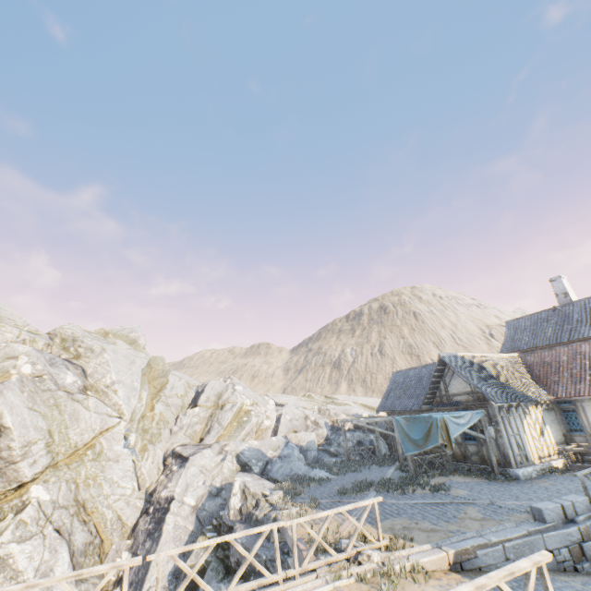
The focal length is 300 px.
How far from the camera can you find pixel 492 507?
10.9 m

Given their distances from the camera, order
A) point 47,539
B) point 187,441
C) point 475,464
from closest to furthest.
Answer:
1. point 47,539
2. point 475,464
3. point 187,441

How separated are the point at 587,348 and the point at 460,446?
9587 millimetres

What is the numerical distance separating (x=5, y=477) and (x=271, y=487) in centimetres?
1249

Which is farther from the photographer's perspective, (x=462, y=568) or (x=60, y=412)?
(x=60, y=412)

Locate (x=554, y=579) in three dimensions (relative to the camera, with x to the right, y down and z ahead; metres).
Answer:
(6.62, 7.26, 7.55)

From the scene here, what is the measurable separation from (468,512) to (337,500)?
523cm

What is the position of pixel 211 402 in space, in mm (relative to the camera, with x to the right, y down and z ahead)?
(-7113, 8978, 24875)

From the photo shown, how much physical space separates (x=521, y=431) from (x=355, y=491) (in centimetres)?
945

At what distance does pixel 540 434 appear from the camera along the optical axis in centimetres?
1605

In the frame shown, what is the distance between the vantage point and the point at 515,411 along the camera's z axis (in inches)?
628

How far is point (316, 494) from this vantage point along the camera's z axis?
47.7 feet

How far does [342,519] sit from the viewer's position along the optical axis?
36.0ft

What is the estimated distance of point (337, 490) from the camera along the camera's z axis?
47.0 ft

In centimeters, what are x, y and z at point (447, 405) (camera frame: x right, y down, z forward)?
(927, 673, 1803)

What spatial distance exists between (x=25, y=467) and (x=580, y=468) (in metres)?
26.8

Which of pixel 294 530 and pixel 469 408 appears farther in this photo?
pixel 469 408

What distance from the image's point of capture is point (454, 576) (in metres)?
7.19

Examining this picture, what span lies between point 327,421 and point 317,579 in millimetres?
23070

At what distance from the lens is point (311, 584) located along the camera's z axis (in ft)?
22.0

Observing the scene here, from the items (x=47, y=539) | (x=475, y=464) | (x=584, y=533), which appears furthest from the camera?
(x=475, y=464)

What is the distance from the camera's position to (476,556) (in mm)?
7801

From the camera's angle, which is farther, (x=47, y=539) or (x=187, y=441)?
(x=187, y=441)
